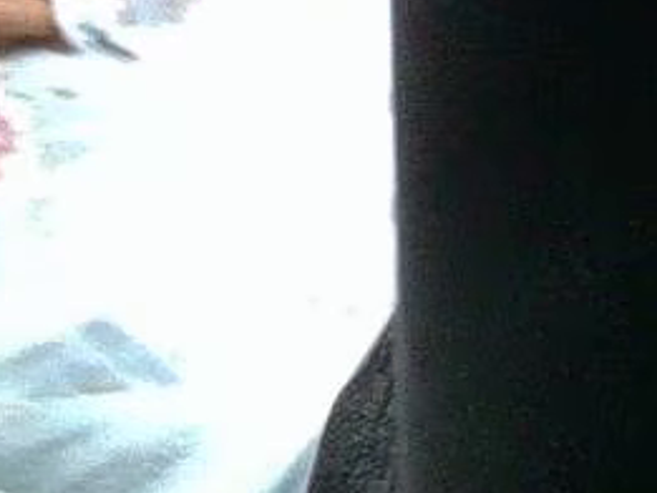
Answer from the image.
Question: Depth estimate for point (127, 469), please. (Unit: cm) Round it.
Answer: 115 cm

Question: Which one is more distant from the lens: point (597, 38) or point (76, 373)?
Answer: Point (76, 373)

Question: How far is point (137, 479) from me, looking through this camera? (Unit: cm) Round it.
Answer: 114 cm

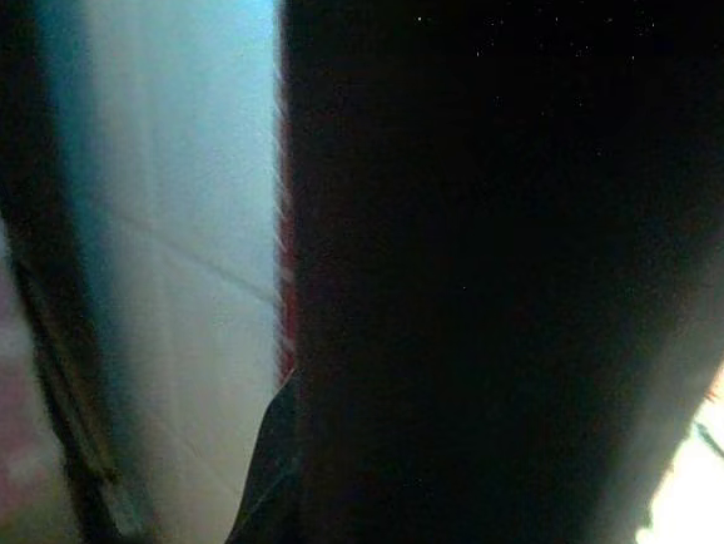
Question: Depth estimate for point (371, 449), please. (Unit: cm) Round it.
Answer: 7 cm

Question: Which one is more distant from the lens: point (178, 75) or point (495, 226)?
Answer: Point (178, 75)

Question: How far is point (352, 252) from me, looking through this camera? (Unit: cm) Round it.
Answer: 7 cm

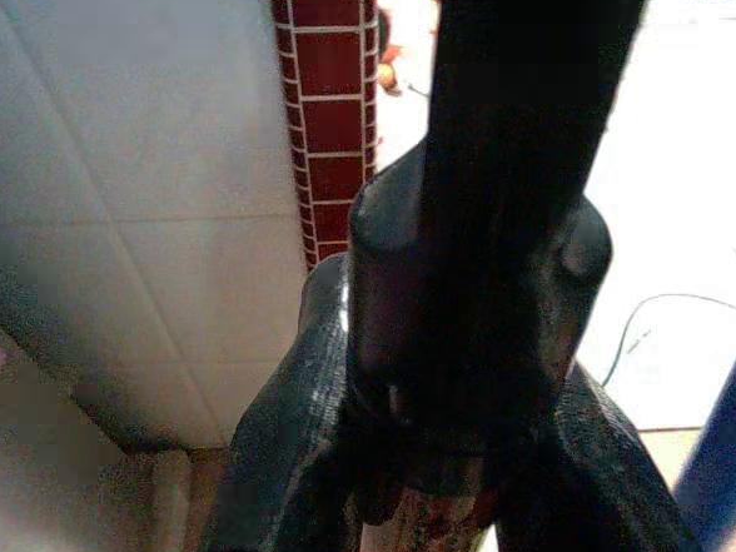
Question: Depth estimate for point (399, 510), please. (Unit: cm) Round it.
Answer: 7 cm

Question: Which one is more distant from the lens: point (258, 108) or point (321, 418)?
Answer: Point (258, 108)

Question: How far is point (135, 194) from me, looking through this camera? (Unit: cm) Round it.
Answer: 42 cm

